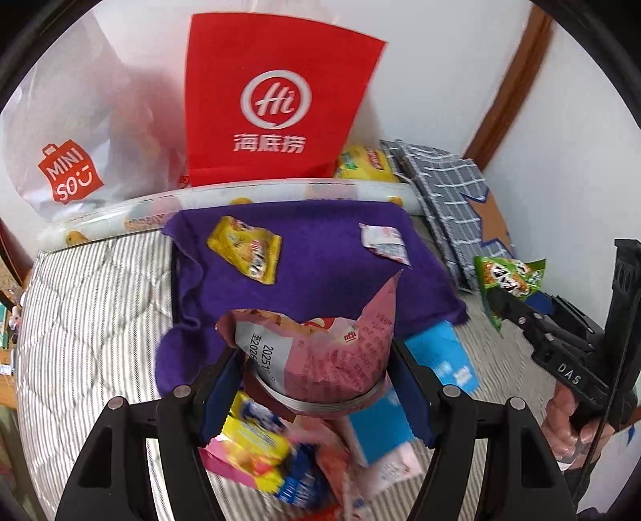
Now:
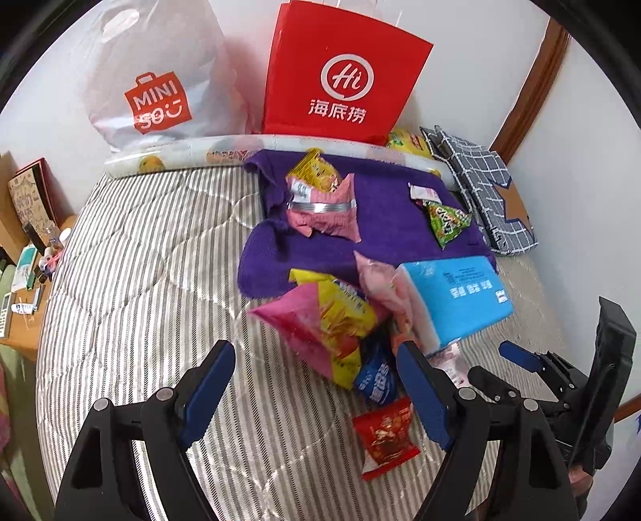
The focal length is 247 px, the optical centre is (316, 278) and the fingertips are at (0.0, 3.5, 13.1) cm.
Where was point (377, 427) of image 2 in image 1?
out of view
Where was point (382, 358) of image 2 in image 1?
[305, 468]
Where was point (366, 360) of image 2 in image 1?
[288, 473]
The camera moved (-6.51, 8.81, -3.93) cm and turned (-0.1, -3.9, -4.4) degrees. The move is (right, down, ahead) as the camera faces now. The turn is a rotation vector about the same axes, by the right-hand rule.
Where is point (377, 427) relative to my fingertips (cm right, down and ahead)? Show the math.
Match in image 1: out of view, so can't triangulate
Depth by eye ≈ 16.0 cm
Right of the camera ≈ 4.6 cm
Down from the camera ≈ 11.4 cm
Offset = (right, down, depth) - fingertips = (4.6, 11.4, 16.0) - (0.0, 3.5, 13.1) = (4.6, 7.9, 2.9) cm
Is that point where the fingertips would close? no
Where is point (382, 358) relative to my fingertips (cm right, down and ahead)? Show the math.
Match in image 1: (305, 468)
Lens distortion: too large to triangulate
Depth by eye ≈ 19.9 cm
Right of the camera ≈ 5.6 cm
Down from the camera ≈ 6.8 cm
Offset = (right, down, depth) - fingertips = (5.6, 6.8, 19.9) - (0.0, 3.5, 13.1) = (5.6, 3.3, 6.8) cm
Is that point where the fingertips would close? no
